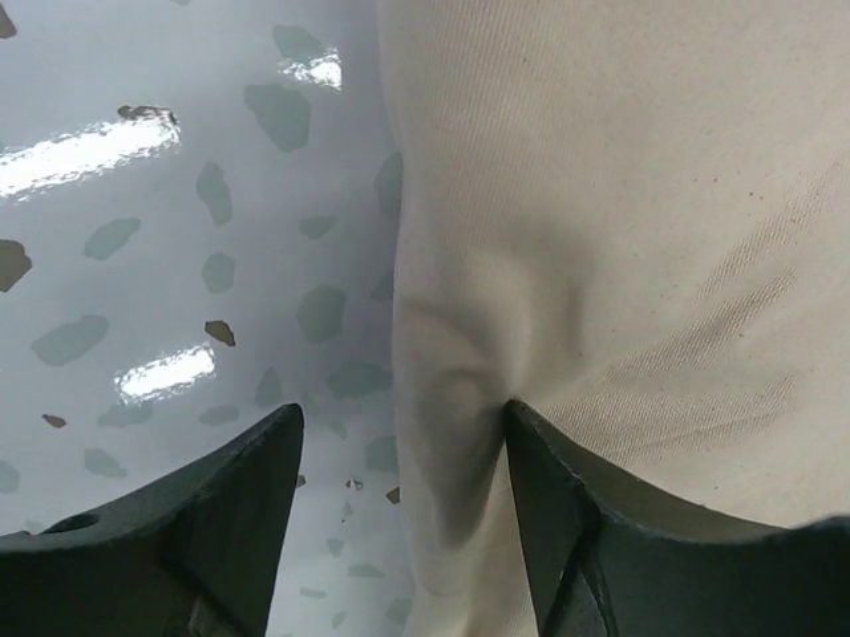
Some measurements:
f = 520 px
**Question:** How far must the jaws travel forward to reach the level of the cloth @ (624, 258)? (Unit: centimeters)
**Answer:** 3.8 cm.

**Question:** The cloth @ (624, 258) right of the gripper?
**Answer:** Yes.

